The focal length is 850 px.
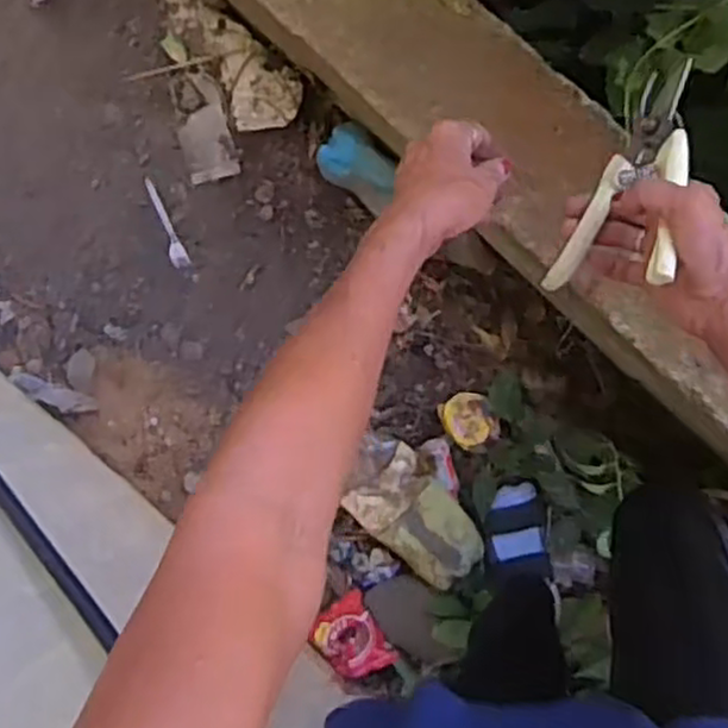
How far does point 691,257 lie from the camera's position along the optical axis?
0.46m

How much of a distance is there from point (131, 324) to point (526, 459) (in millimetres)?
593

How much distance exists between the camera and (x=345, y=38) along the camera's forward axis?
0.94 m

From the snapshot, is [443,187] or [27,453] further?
[27,453]

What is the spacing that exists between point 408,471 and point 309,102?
522 millimetres

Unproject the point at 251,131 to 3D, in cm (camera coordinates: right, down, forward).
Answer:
(-15.4, -31.9, 115.6)

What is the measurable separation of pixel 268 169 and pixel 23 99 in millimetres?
356

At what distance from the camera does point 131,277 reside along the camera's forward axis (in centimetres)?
120.9

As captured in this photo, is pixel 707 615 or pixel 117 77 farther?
pixel 117 77

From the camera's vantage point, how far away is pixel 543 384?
119.1 cm

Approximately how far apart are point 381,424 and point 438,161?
77.8cm

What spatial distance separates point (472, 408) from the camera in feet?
3.94

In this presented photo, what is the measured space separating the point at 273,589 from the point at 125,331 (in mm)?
969

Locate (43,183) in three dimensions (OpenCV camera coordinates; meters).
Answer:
(-0.451, -0.254, 1.185)

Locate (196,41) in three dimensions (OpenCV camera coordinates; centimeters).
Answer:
(-22.5, -43.5, 113.4)

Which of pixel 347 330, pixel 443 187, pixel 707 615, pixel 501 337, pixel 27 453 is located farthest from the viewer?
pixel 501 337

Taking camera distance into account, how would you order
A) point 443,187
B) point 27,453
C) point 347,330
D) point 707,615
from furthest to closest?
point 27,453
point 707,615
point 443,187
point 347,330

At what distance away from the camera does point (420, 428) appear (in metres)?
1.23

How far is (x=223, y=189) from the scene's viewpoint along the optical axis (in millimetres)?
1184

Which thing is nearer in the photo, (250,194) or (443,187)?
(443,187)

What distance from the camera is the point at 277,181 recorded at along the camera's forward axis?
1177 millimetres

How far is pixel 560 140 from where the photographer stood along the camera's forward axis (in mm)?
905

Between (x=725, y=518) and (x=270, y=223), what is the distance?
0.72m
